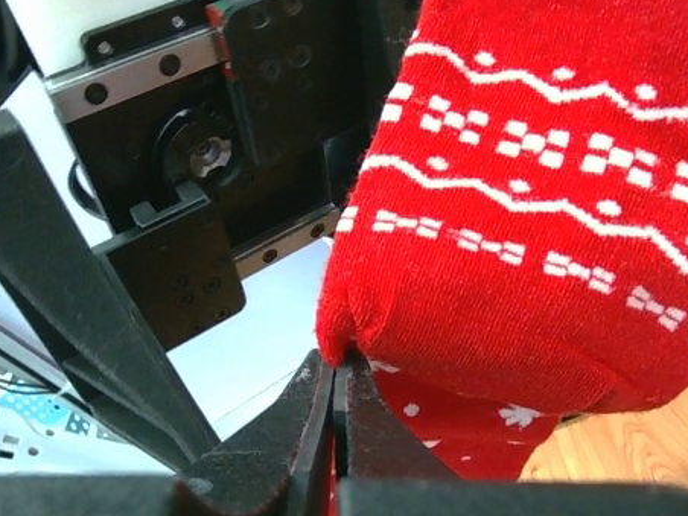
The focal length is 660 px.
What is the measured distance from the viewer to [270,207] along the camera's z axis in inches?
8.65

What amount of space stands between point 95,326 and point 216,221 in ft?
0.174

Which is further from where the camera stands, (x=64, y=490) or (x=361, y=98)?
(x=361, y=98)

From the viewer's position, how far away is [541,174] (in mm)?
120

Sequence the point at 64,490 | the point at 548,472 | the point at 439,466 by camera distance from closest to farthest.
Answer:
the point at 64,490 → the point at 439,466 → the point at 548,472

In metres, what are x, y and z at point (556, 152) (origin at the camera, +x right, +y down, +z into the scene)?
(0.039, -0.019, 0.120)

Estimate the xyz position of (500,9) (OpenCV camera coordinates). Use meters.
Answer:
(0.028, -0.045, 0.118)

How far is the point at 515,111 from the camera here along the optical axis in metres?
0.121

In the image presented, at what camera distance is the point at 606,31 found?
0.114 m

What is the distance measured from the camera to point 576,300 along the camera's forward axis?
12.0 cm

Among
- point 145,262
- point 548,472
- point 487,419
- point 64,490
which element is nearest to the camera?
point 64,490

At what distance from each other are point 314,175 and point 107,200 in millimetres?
69

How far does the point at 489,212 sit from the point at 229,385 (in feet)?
2.323

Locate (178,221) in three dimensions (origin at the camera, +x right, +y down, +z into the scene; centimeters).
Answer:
(-4.7, -1.0, 18.9)

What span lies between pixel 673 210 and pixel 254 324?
66.3 centimetres

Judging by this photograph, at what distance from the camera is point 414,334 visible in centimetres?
12.4

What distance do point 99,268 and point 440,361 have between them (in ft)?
0.276

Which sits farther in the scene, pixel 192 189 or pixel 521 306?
pixel 192 189

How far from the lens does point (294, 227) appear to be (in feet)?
0.749

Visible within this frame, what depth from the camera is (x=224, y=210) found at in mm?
209

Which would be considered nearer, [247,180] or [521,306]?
[521,306]

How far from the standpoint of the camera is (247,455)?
0.085 m

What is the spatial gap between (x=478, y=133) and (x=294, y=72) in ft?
0.257
